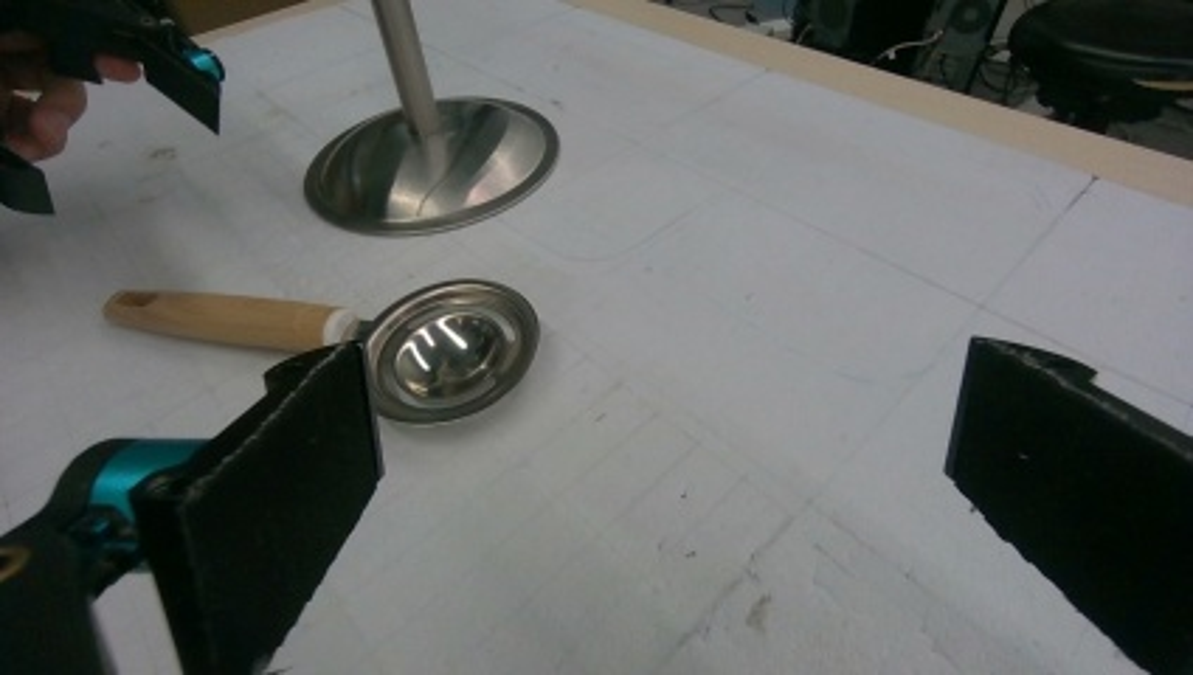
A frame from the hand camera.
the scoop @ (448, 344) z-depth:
241 millimetres
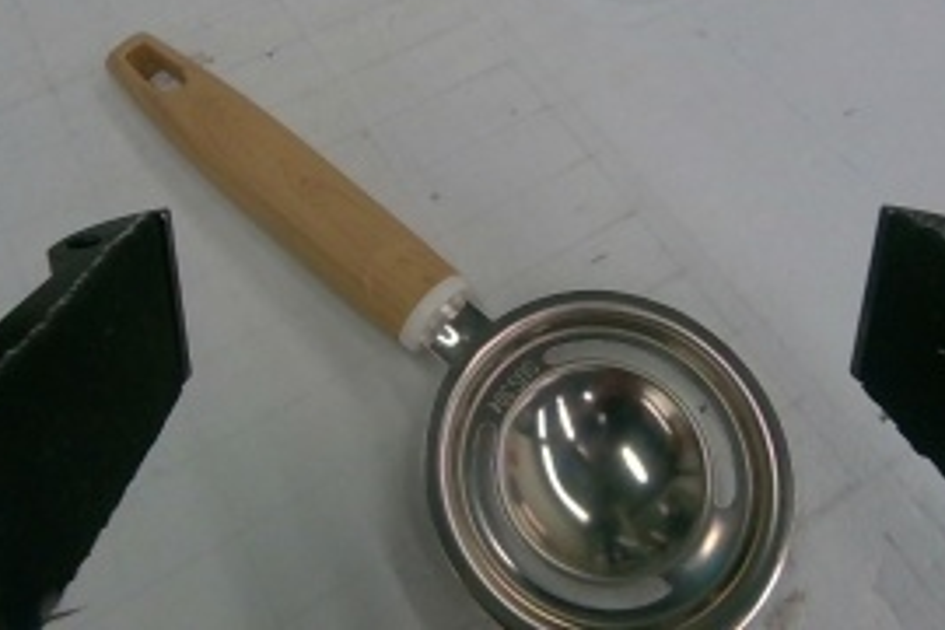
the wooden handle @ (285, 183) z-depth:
180 millimetres
